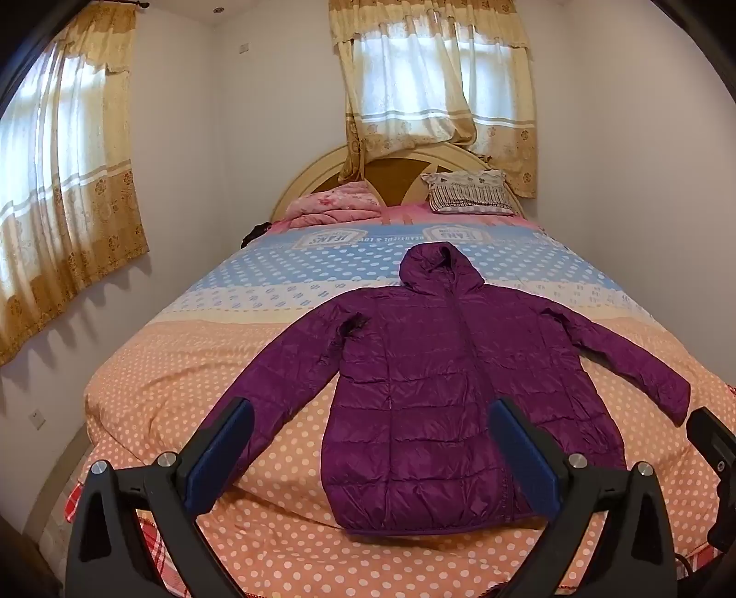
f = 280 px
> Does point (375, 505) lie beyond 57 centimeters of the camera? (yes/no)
no
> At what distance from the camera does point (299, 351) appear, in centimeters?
Its depth is about 46.8 centimeters.
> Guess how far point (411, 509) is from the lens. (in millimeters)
Depth: 232 millimeters.
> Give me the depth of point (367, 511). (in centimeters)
Estimated at 24.1 centimeters.
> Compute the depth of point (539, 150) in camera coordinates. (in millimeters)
About 1425 millimeters.
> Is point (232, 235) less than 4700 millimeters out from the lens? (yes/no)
yes
